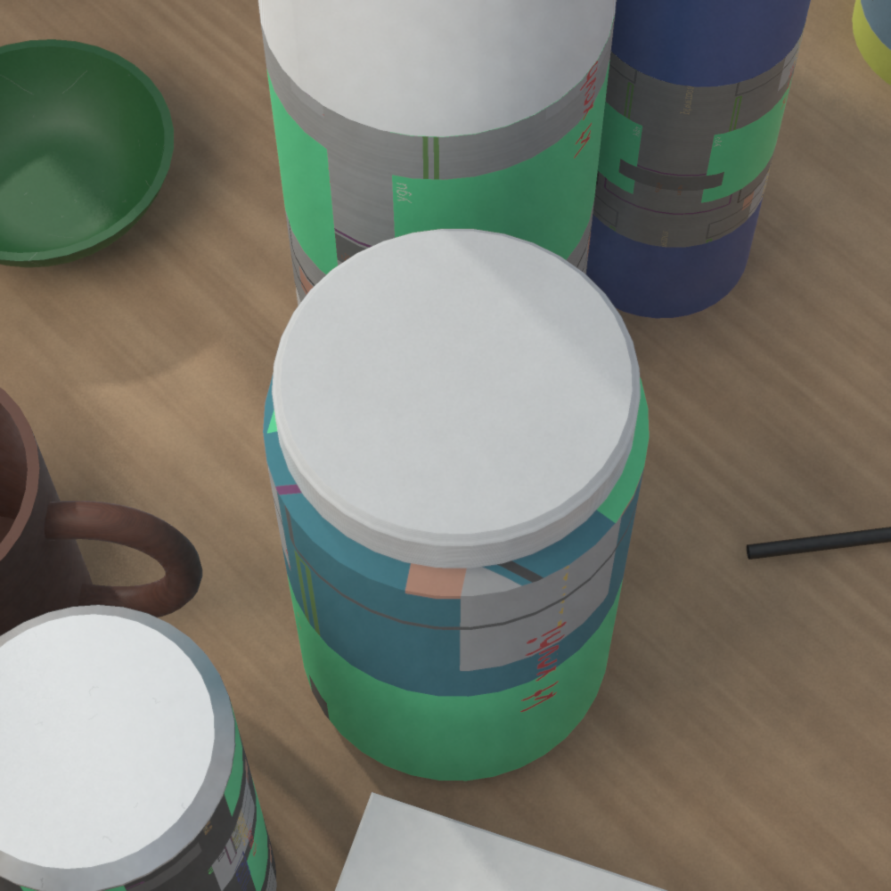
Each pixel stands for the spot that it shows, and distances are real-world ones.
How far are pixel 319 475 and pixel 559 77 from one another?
11.3 cm

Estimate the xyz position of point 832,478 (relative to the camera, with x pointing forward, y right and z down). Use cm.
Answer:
(58.2, 11.8, 1.0)

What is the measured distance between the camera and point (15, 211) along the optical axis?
0.625m

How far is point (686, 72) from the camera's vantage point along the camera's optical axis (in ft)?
1.653

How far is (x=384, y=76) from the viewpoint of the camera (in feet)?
1.423

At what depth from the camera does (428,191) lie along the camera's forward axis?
0.470m

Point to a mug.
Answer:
(57,560)

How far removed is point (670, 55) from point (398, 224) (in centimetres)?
8.6

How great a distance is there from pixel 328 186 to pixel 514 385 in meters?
0.093

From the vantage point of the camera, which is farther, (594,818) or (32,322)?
(32,322)

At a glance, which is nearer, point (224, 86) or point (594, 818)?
point (594, 818)

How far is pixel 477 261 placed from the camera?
438 mm

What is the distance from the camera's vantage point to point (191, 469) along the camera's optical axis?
0.584 metres

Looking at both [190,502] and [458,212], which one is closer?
[458,212]

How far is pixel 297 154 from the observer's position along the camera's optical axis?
1.597 feet

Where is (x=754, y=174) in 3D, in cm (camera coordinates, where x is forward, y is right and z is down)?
(55.6, 9.0, -7.9)

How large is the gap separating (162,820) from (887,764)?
228 millimetres

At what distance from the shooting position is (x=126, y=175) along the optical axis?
2.065ft
